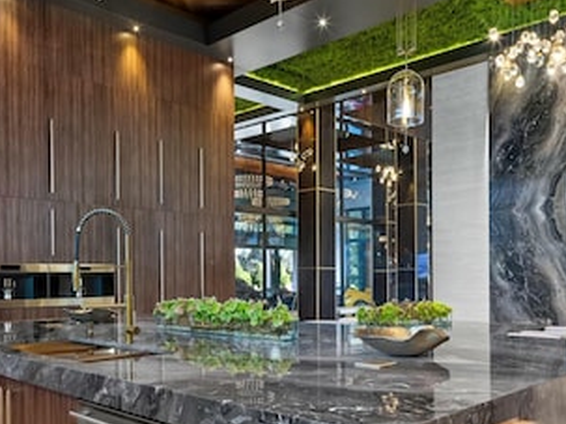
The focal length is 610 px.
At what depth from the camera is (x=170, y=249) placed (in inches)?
248

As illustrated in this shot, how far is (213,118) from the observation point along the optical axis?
6867 mm

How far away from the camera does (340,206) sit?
954 centimetres

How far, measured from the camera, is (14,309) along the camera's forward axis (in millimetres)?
5081

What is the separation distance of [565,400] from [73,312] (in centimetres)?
220

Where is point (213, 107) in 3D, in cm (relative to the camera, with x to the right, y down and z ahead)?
(-76, -115, 687)

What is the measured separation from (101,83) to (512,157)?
15.6 ft

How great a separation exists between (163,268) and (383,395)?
5.10 metres

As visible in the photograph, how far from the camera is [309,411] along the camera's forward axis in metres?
1.18

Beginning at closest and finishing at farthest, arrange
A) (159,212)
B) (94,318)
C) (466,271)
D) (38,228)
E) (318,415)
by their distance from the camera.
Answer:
(318,415) → (94,318) → (38,228) → (159,212) → (466,271)

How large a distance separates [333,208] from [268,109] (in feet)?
5.95

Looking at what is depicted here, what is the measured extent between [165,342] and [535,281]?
5773 mm

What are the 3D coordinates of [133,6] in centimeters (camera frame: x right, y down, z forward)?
(-142, -195, 599)

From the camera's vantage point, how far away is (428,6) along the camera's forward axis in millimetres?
5814

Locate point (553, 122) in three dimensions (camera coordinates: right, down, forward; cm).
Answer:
(314, -103, 702)

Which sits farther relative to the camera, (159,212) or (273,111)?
(273,111)

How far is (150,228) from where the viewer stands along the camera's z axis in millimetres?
6133

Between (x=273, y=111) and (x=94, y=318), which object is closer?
(x=94, y=318)

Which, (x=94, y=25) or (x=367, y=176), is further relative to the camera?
(x=367, y=176)

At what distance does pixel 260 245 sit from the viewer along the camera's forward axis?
30.8ft

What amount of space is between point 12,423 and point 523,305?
6.24m

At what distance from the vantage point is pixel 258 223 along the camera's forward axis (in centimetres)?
942

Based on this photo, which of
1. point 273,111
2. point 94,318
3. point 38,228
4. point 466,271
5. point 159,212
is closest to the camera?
point 94,318
